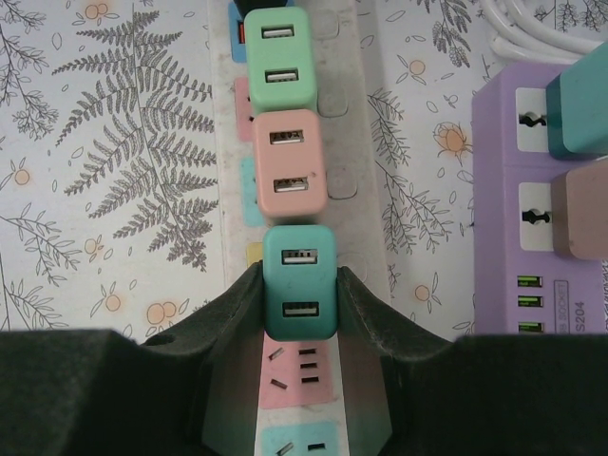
### Could you estimate the x, y, z coordinates of the teal block-shaped plastic plug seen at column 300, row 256 relative to the camera? I'd like them in inches, and the axes are x forward, y left, z up.
(5.2, 0.1, -0.4)

